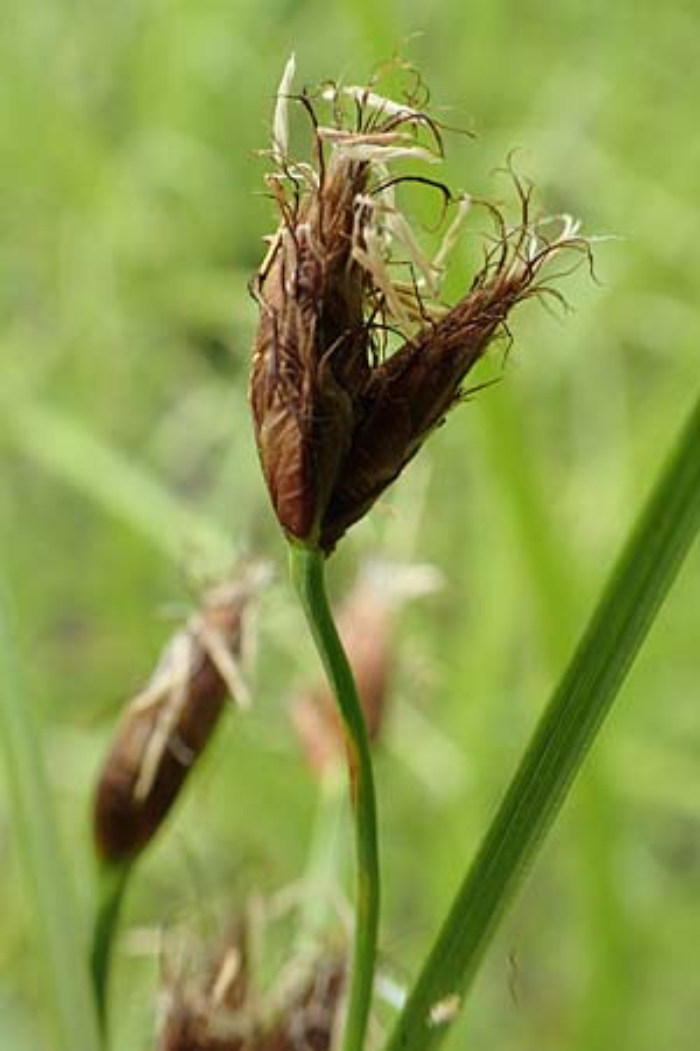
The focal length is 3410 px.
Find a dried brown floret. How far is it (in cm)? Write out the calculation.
Pixel: (353, 309)
Edges: (325, 552), (404, 103)
Size in the image = sqrt((404 - 325)^2 + (552 - 103)^2) = 456 px
Real size ≈ 2.1 cm
Distance from the camera = focal length * real size / size in the image = 3410 * 2.1 / 456 = 15.7 cm
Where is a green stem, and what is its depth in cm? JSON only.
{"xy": [106, 933], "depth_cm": 19.2}
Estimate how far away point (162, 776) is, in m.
0.196
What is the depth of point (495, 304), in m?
0.160
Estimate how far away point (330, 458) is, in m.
0.160
